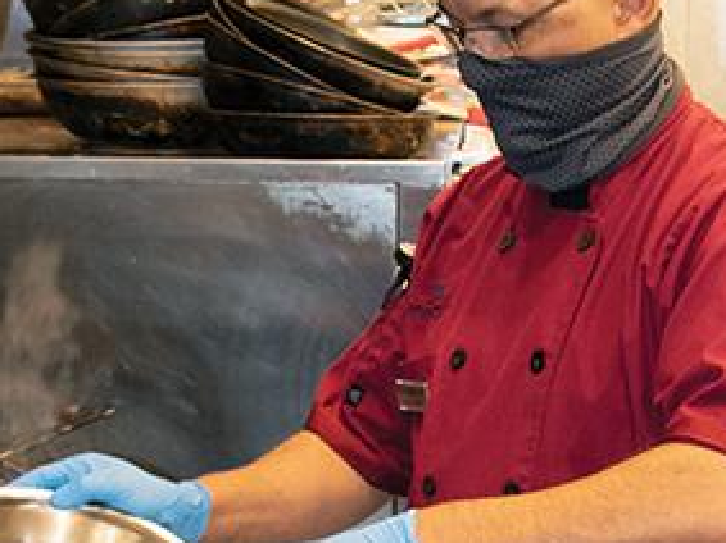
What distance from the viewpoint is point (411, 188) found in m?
2.22

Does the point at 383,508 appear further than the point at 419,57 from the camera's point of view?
No

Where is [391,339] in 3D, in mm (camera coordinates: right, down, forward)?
(30, 72, 2089)

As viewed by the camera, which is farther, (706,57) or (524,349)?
(706,57)

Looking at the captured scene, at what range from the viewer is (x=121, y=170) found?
2243 mm

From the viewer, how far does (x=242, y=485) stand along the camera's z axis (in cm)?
202

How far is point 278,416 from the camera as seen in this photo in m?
2.26

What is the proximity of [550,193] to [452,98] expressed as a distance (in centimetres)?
109

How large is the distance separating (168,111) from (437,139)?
1.46 feet

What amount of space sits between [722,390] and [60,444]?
2.97ft

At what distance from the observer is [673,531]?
1.63 m

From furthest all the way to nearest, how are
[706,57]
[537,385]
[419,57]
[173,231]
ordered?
1. [706,57]
2. [419,57]
3. [173,231]
4. [537,385]

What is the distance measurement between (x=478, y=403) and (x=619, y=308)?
0.18 m

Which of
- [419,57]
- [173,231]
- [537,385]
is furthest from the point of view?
[419,57]

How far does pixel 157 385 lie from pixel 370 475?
29 centimetres

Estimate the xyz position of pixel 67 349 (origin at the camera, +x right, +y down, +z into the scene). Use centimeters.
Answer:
(-33, 9, 228)

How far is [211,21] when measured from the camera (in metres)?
2.29

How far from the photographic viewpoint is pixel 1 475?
2141 mm

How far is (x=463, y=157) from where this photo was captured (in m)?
2.44

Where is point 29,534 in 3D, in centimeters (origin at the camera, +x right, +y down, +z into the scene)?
(-31, 24, 186)

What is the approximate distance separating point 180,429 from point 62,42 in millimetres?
503

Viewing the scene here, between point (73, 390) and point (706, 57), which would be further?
point (706, 57)

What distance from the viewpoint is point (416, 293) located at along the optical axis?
208 centimetres
